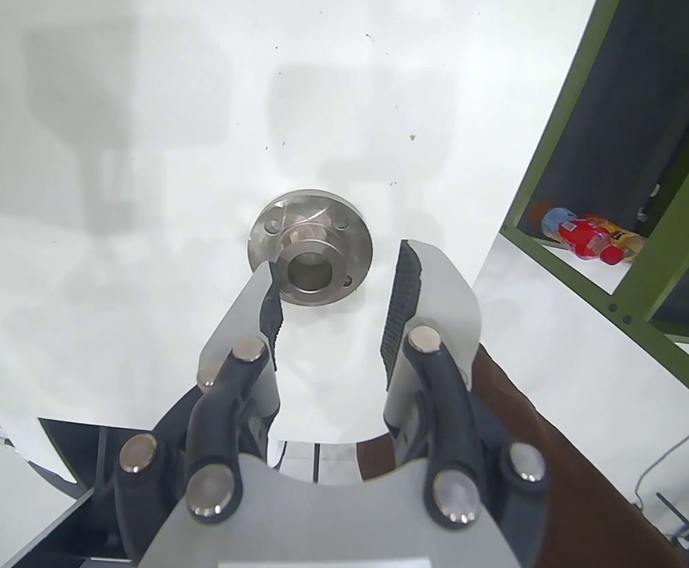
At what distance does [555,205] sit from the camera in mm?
639

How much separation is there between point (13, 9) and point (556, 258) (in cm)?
62.6

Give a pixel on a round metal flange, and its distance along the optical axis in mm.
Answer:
(312, 255), 137 mm

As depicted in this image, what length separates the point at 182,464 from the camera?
71 mm

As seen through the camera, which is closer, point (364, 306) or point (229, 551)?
point (229, 551)

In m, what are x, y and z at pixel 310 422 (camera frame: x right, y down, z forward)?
(-0.024, 0.094, 0.221)

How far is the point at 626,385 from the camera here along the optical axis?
1.230m

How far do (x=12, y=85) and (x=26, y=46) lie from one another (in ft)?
0.053

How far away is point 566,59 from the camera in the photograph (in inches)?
4.54

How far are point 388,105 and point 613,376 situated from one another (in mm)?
1535

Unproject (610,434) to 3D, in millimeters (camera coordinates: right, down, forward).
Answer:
(1188, 677, 1398)

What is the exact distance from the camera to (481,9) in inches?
4.21

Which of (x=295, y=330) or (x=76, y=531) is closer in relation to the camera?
(x=295, y=330)

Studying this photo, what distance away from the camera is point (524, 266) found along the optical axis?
907 millimetres

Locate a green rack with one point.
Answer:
(666,195)

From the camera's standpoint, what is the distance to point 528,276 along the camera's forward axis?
0.926 metres

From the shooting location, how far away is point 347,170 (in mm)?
134

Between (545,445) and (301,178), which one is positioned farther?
(545,445)

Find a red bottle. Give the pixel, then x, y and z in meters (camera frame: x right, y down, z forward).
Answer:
[587, 238], at (0.422, -0.078, 0.547)

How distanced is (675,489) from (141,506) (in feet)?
9.400
